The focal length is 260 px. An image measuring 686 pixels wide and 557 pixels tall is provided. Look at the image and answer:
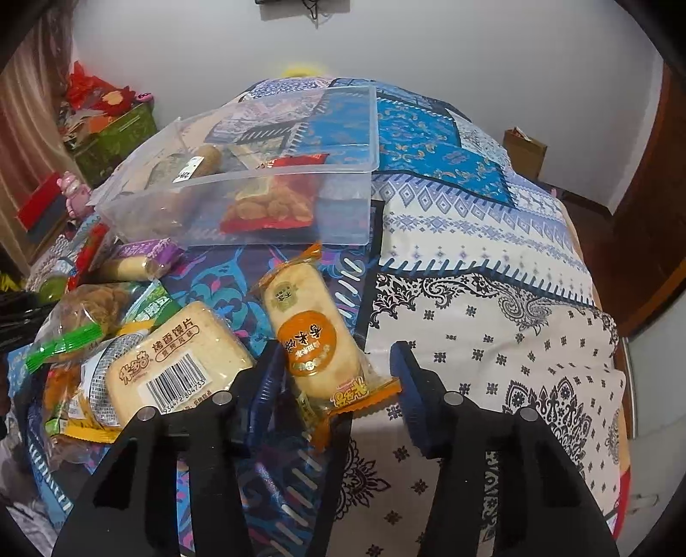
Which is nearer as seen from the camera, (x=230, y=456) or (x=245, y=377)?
(x=230, y=456)

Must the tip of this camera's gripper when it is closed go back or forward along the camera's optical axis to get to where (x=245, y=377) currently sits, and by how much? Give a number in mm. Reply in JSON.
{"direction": "back", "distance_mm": 41}

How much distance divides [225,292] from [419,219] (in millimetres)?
157

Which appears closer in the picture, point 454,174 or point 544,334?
point 544,334

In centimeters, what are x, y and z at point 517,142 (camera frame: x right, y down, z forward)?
(77.2, -60.2, 80.5)

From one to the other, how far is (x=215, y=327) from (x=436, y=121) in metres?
0.432

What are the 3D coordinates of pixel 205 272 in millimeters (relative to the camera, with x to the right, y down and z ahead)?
(-98, -9, 183)

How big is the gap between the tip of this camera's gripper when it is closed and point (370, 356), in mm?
17

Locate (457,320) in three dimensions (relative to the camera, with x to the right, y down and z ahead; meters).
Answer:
(0.071, 0.021, 0.141)

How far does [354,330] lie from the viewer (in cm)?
14.5

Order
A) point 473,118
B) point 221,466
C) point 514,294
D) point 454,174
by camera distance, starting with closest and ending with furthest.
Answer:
point 221,466 < point 514,294 < point 454,174 < point 473,118

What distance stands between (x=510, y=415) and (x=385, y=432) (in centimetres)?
5.6

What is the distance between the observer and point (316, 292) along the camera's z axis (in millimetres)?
125

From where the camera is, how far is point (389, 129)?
30.3 centimetres

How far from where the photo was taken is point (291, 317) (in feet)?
0.399

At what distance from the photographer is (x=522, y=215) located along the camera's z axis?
0.214 metres

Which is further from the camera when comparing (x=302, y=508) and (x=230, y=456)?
(x=302, y=508)

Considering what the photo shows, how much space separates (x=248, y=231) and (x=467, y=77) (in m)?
1.312

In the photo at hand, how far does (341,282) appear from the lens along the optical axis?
0.562 ft

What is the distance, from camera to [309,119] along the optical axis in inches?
12.13

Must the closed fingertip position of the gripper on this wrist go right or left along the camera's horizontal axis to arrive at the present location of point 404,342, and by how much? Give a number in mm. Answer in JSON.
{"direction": "right", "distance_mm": 29}

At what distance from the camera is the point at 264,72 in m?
0.969

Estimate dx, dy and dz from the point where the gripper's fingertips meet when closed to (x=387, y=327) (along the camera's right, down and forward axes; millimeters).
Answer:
(28, -12, 18)

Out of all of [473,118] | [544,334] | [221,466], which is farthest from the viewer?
[473,118]

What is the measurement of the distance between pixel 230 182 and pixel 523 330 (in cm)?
19.8

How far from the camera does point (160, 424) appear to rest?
0.059 metres

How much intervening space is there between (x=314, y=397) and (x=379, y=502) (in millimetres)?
58
